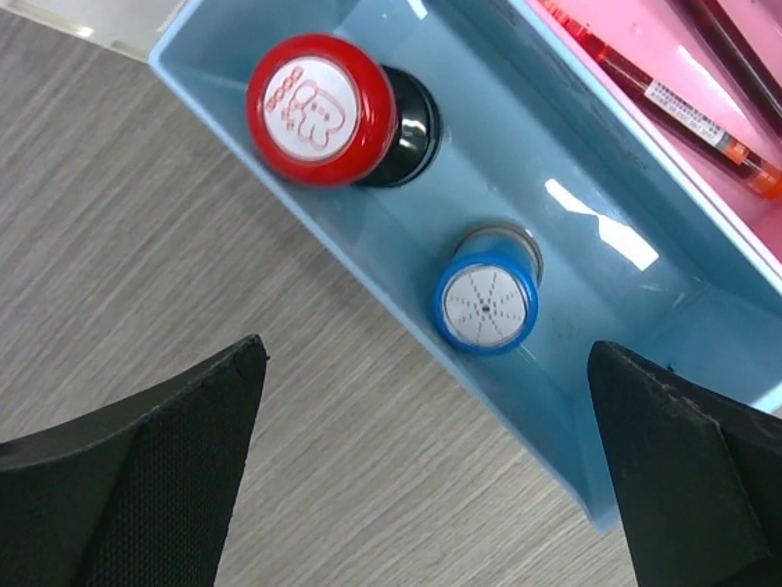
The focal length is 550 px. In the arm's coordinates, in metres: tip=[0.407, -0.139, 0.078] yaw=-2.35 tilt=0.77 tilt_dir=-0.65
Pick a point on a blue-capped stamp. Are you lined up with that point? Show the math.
Blue-capped stamp: pixel (483, 307)
Spot straight below the gripper: (432, 351)
Gap right in the image ≈ 0.014 m
Gap up in the image ≈ 0.013 m
Image right, in the arm's axes = (cos(yaw), sin(yaw)) = (cos(-2.35), sin(-2.35)) = (-0.703, -0.711)
Image up, in the arm's axes = (-sin(yaw), cos(yaw)) = (0.711, -0.703)
Move = gap right × image right + gap up × image up = 0.014 × (-0.703, -0.711) + 0.013 × (0.711, -0.703) = (-0.001, -0.019) m
Target = tip + move = (0.407, -0.139) + (-0.001, -0.019) = (0.406, -0.158) m
Distance to move = √((-0.001)² + (-0.019)²) = 0.019 m
Lined up (within 0.02 m)? 0.019 < 0.02, so yes
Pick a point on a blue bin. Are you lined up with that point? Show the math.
Blue bin: pixel (652, 303)
Spot straight below the gripper: (432, 351)
Gap right in the image ≈ 0.073 m
Gap up in the image ≈ 0.006 m
Image right, in the arm's axes = (cos(yaw), sin(yaw)) = (cos(-2.35), sin(-2.35)) = (-0.703, -0.711)
Image up, in the arm's axes = (-sin(yaw), cos(yaw)) = (0.711, -0.703)
Move = gap right × image right + gap up × image up = 0.073 × (-0.703, -0.711) + 0.006 × (0.711, -0.703) = (-0.047, -0.056) m
Target = tip + move = (0.407, -0.139) + (-0.047, -0.056) = (0.360, -0.195) m
Distance to move = √((-0.047)² + (-0.056)²) = 0.073 m
Lined up (within 0.02 m)? 0.073 ≥ 0.02, so no
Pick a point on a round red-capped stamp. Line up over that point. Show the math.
Round red-capped stamp: pixel (322, 108)
Spot straight below the gripper: (432, 351)
Gap right in the image ≈ -0.024 m
Gap up in the image ≈ 0.062 m
Image right, in the arm's axes = (cos(yaw), sin(yaw)) = (cos(-2.35), sin(-2.35)) = (-0.703, -0.711)
Image up, in the arm's axes = (-sin(yaw), cos(yaw)) = (0.711, -0.703)
Move = gap right × image right + gap up × image up = -0.024 × (-0.703, -0.711) + 0.062 × (0.711, -0.703) = (0.061, -0.027) m
Target = tip + move = (0.407, -0.139) + (0.061, -0.027) = (0.468, -0.166) m
Distance to move = √(0.061² + (-0.027)²) = 0.067 m
Lined up before the move (within 0.02 m)? 0.067 ≥ 0.02, so no
